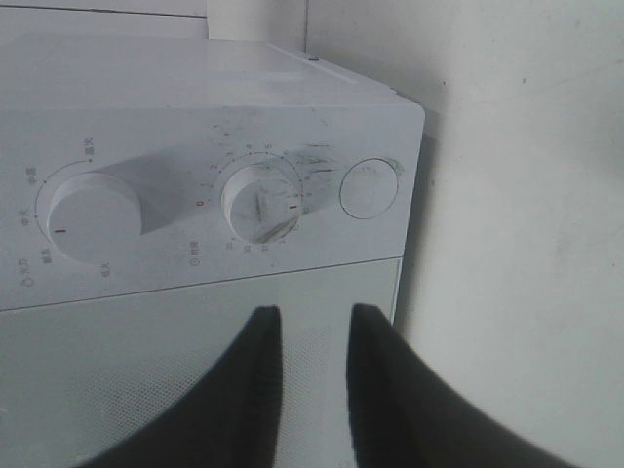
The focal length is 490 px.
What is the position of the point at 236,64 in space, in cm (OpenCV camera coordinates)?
(-5.1, -10.2, 33.2)

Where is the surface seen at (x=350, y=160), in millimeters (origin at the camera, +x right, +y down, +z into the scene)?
(20, -29, 256)

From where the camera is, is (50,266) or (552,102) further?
(50,266)

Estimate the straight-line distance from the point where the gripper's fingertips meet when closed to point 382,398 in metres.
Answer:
0.033

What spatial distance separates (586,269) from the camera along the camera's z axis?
19.5 centimetres

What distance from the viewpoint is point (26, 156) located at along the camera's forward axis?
0.663 feet

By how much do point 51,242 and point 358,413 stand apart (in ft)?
0.553

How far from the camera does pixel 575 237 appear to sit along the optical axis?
7.80 inches

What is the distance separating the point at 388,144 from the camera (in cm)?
26.0

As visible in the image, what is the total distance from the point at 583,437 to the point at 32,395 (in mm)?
257

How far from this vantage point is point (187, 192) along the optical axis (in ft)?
0.760

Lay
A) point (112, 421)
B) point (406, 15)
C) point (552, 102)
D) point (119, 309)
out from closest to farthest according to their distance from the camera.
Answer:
point (552, 102), point (119, 309), point (112, 421), point (406, 15)

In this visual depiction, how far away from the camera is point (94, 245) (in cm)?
21.0

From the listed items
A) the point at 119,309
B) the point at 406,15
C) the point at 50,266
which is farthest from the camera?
the point at 406,15

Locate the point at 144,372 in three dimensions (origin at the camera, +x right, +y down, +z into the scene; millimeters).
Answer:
(-91, 86, 266)

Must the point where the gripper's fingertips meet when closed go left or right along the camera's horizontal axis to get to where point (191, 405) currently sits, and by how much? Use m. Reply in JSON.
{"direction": "left", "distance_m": 0.019}

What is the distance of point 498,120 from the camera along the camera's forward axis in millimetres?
233

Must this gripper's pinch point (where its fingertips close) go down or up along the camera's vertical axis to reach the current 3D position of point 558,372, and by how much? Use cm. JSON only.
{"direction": "down", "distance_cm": 3.7}

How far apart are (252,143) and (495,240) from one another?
0.423 feet

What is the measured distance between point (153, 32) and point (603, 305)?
3.096 ft

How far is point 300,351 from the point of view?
300 mm

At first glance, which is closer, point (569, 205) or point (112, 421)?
point (569, 205)

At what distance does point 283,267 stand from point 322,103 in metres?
0.091

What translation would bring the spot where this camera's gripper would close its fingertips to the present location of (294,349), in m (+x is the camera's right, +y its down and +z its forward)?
(-0.010, 0.051, 0.177)

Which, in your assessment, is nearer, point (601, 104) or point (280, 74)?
point (601, 104)

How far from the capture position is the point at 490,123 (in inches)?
9.39

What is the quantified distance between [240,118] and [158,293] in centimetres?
9.9
